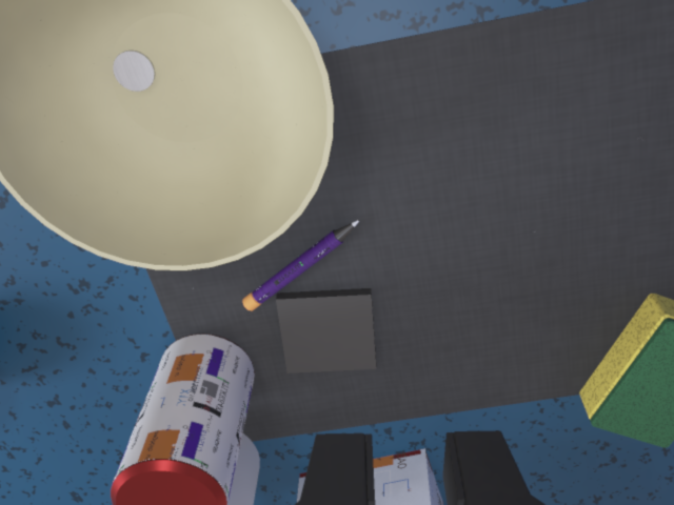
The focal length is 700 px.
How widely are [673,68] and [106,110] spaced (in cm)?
32.2

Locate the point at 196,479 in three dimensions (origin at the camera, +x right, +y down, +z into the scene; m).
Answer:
(-0.077, 0.125, 0.389)

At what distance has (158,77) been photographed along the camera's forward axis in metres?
0.395

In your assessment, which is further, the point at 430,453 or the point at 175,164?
the point at 430,453

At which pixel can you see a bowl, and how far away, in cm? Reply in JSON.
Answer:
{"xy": [161, 143], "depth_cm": 41.5}

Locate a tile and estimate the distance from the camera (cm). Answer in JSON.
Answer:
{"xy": [326, 330], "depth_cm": 47.6}

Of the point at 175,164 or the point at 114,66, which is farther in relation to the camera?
the point at 175,164

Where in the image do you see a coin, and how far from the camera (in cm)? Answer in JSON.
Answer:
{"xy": [134, 71], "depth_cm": 39.2}

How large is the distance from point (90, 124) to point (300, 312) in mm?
175

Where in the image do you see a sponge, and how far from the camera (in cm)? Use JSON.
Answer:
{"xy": [661, 370], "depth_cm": 45.1}

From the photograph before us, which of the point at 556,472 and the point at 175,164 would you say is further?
the point at 556,472

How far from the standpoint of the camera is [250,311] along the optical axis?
48.0 centimetres

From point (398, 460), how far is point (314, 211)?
22.0cm

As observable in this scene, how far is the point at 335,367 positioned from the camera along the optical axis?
0.492 metres

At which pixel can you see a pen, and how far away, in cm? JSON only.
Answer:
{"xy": [297, 266], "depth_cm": 44.9}

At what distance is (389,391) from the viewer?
0.512m

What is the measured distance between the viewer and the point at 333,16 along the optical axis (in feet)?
1.243

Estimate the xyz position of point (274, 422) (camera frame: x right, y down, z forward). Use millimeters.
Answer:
(-47, 129, 531)

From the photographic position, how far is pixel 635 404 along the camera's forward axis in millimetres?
466

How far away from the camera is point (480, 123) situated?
406 millimetres

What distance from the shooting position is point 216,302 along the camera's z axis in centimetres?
47.7

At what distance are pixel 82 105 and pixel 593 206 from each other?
30.9 cm

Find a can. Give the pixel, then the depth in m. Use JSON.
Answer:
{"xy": [189, 426], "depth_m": 0.411}
